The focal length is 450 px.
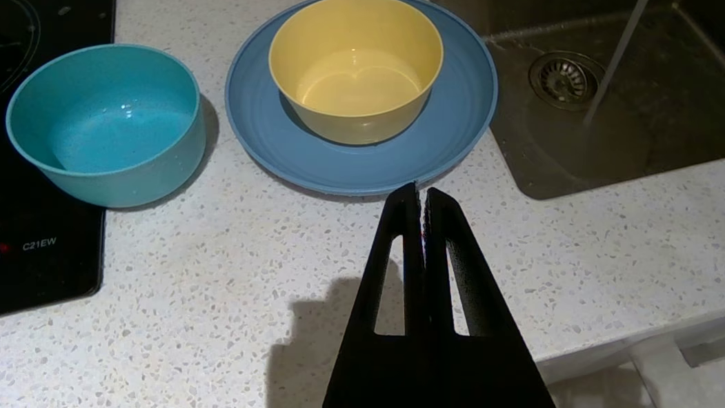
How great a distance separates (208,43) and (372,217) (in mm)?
233

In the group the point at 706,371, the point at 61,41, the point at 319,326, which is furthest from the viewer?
the point at 706,371

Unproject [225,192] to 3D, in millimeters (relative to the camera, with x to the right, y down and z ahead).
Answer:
(-100, -8, 339)

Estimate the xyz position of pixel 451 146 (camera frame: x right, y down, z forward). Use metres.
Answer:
(0.067, -0.042, 0.332)

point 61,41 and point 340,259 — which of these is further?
point 61,41

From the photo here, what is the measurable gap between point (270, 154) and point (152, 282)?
0.390ft

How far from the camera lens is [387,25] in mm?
366

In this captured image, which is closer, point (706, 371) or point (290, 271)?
point (290, 271)

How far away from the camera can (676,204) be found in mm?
317

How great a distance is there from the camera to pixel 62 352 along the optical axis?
27.9 cm

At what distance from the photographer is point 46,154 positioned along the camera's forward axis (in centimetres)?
31.7

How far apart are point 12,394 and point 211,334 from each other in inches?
4.60

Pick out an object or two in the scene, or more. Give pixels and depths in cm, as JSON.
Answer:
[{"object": "teal bowl", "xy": [107, 122], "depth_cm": 35.6}, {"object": "cooktop", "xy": [1, 255], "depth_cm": 30.8}, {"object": "yellow bowl", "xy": [355, 63], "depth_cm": 38.5}, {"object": "plate", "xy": [359, 159], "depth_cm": 34.1}]

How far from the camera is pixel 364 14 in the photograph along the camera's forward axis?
0.37 metres

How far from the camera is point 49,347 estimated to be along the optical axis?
280mm

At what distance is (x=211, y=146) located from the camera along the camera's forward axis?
360 millimetres

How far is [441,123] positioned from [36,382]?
316 millimetres

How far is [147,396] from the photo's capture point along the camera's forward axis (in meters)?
0.26
